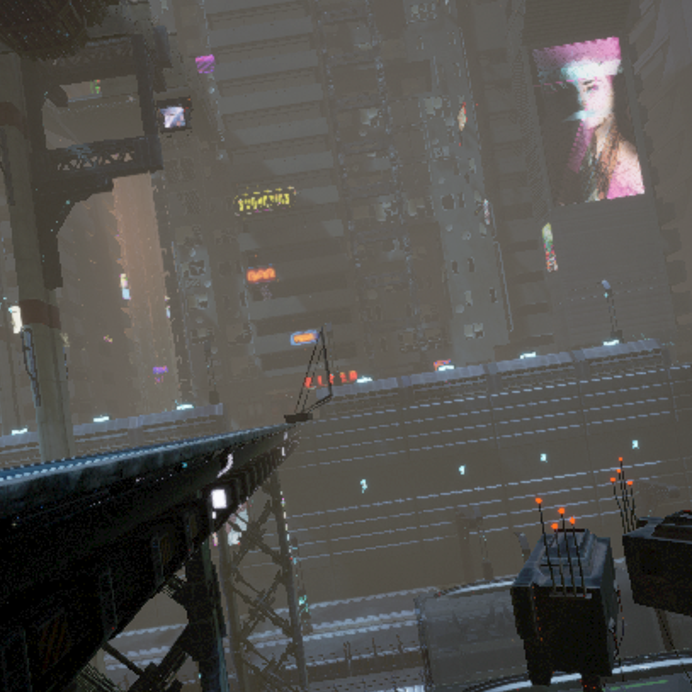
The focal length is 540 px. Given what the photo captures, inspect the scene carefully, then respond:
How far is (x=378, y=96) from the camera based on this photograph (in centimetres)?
5057

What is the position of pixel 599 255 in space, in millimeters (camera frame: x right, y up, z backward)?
(22151, 7635, -49712)

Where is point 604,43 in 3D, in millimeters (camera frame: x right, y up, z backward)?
(24553, 28538, -56069)

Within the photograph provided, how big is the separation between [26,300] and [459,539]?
28.5 metres

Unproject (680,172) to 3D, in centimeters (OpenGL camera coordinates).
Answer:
(4344, 2210, -7516)

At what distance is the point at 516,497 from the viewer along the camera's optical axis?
118 ft

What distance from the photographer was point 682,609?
8898 millimetres

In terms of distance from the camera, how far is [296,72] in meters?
49.7

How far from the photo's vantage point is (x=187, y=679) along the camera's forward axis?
78.1 ft

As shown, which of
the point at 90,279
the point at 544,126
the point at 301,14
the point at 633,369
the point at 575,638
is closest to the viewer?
the point at 575,638

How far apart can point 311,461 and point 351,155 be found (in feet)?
93.7

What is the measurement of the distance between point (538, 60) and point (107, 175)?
60902 millimetres

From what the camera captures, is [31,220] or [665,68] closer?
[31,220]

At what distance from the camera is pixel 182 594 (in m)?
8.84

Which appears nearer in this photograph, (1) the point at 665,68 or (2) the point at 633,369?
(2) the point at 633,369

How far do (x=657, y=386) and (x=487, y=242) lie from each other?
20.2m

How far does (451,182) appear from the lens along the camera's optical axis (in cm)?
5172

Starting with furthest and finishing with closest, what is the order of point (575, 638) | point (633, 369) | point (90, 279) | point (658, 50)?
point (658, 50) > point (90, 279) > point (633, 369) > point (575, 638)

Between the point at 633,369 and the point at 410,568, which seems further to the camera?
the point at 633,369

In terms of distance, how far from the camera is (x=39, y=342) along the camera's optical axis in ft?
77.6

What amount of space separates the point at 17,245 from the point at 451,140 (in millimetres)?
39809

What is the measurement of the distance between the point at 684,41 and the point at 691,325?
41.7 metres

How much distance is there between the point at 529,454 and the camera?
36387mm
